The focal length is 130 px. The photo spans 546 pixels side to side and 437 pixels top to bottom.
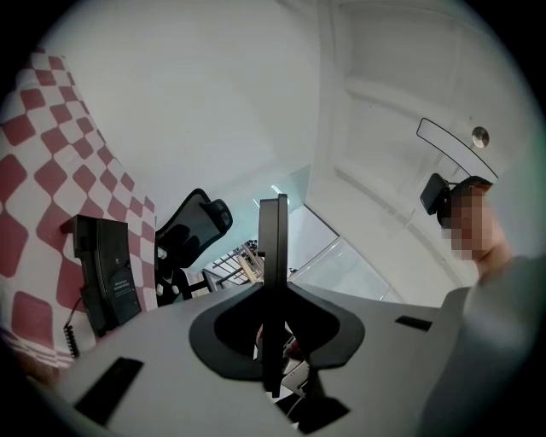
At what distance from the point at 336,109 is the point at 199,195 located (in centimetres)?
221.9

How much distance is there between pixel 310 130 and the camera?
4.478 feet

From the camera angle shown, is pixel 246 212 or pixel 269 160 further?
pixel 246 212

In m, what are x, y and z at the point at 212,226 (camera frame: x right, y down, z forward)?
(-0.530, 0.054, 1.084)

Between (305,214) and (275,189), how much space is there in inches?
37.44

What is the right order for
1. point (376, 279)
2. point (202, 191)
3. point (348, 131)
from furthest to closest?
point (348, 131), point (376, 279), point (202, 191)

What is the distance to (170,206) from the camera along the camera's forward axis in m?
1.063

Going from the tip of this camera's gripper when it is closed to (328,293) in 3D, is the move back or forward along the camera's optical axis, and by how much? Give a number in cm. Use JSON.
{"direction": "back", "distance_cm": 2.8}

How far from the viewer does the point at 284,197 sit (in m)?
0.110

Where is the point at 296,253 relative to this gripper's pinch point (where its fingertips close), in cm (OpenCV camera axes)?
(43.4, 53.6, 215.9)

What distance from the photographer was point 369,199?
2224 mm

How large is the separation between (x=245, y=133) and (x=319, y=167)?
5.376ft

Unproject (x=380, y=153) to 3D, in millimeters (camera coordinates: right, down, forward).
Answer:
(1761, -1090, 1583)

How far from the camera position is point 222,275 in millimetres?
2904

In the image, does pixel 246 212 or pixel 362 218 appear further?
pixel 362 218

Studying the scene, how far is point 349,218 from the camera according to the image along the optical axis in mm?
2115

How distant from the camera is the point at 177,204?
1.106m

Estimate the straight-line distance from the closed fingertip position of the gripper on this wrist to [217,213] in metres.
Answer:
1.021

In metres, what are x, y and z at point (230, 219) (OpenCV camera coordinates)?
(-0.360, -0.006, 1.101)

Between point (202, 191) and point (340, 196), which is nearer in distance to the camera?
point (202, 191)

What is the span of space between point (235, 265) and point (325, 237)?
219.4 cm

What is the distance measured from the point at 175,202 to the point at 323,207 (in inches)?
88.88

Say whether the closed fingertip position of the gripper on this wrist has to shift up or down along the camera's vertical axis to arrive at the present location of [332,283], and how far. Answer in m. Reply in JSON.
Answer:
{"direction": "down", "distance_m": 0.864}

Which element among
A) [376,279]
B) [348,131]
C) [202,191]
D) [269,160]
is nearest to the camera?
[202,191]

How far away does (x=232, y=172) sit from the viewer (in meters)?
1.240

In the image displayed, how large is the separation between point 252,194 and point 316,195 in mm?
1445

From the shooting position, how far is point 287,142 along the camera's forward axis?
1.323 metres
